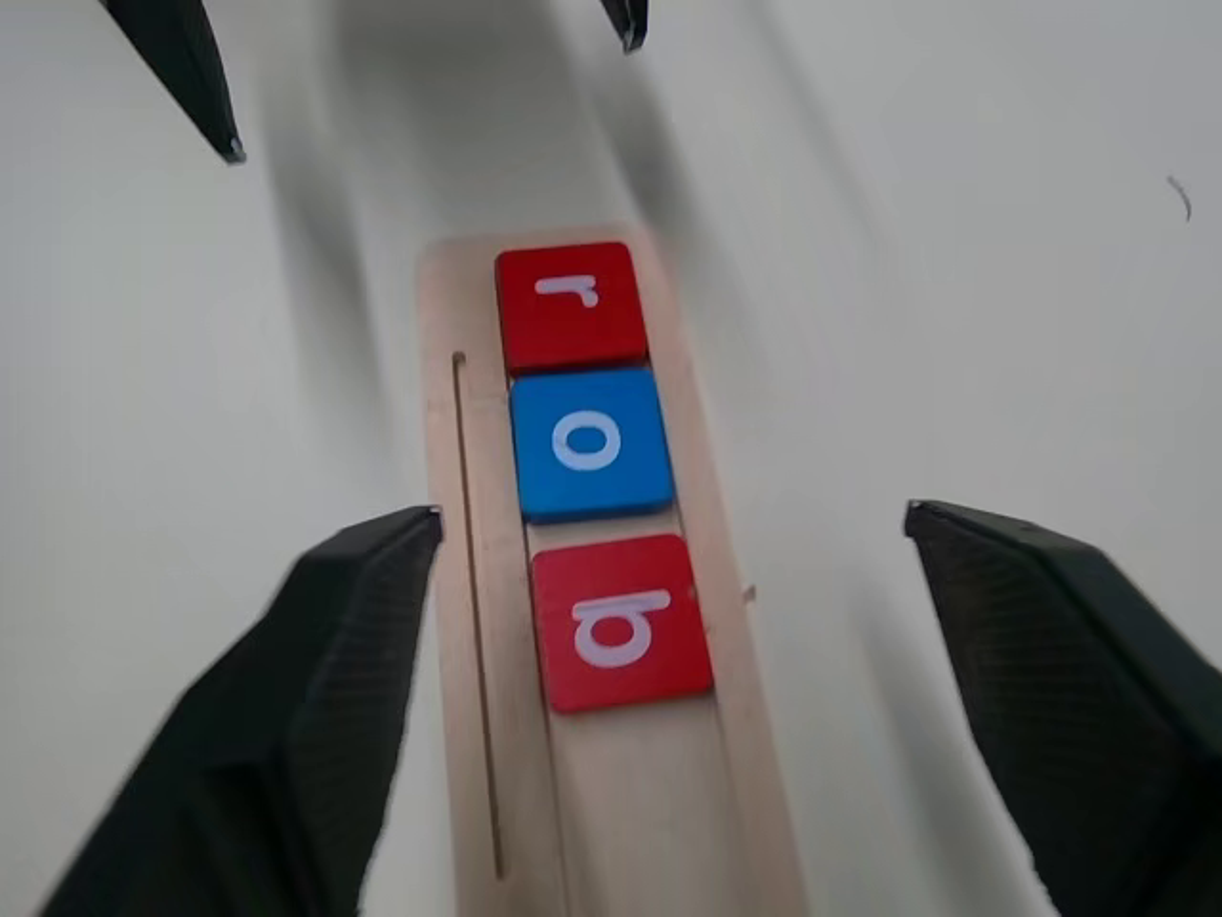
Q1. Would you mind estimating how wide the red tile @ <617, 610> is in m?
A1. 0.028m

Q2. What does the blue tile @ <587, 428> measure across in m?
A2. 0.028m

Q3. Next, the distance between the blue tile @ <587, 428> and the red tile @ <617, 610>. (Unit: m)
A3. 0.035m

